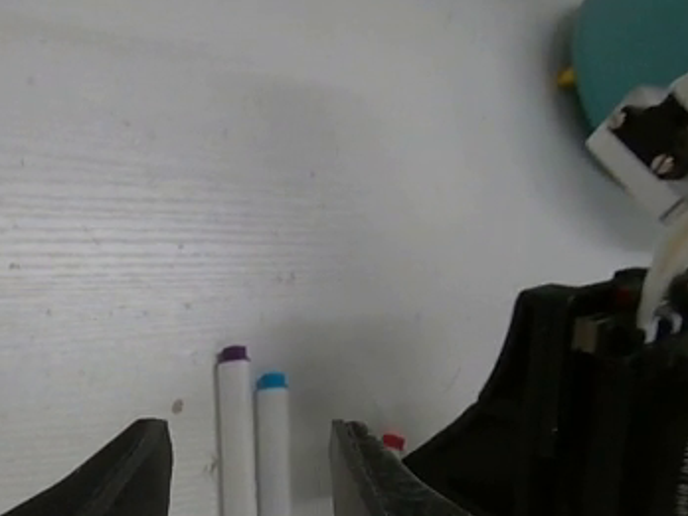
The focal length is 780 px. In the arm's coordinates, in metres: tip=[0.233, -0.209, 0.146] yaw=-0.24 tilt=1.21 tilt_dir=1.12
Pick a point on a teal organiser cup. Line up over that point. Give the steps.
Teal organiser cup: at (665, 12)
Spot straight below the gripper: (67, 493)
Offset right in the image: about 0.261 m
Offset up in the image: about 0.240 m
Image right, in the arm's axes = (cos(yaw), sin(yaw)) = (cos(-0.24), sin(-0.24)) = (0.971, -0.238)
Image up, in the arm's axes = (-sin(yaw), cos(yaw)) = (0.238, 0.971)
Move = offset right * image right + offset up * image up = 0.261 * (0.971, -0.238) + 0.240 * (0.238, 0.971) = (0.311, 0.171) m
New position = tip + move = (0.233, -0.209) + (0.311, 0.171) = (0.544, -0.038) m
Distance to move = sqrt(0.311^2 + 0.171^2) = 0.355 m
Already lined up (within 0.02 m)? 0.355 >= 0.02, so no
